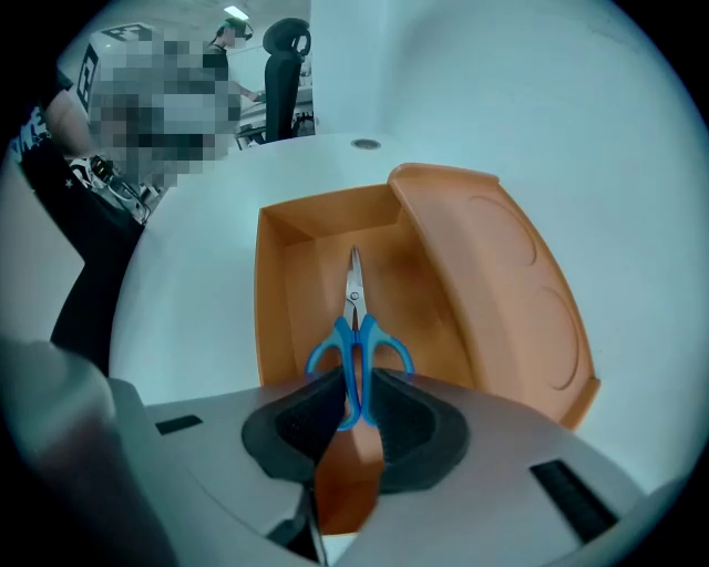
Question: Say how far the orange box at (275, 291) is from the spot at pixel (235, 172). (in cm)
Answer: Somewhere around 37.0cm.

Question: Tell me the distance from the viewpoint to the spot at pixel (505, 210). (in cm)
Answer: Depth: 14.0cm.

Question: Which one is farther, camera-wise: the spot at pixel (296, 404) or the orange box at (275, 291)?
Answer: The orange box at (275, 291) is further away.

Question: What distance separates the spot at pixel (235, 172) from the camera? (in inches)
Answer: It's 11.5in away.

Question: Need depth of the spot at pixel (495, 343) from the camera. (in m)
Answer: About 0.090m from the camera.

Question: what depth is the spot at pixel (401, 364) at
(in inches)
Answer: About 5.7in from the camera.

